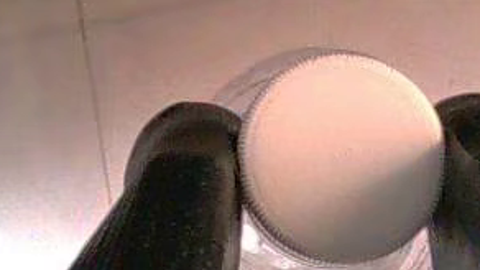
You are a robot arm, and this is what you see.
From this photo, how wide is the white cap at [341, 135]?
Around 27 mm across.
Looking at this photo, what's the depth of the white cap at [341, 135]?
Depth: 89 mm.
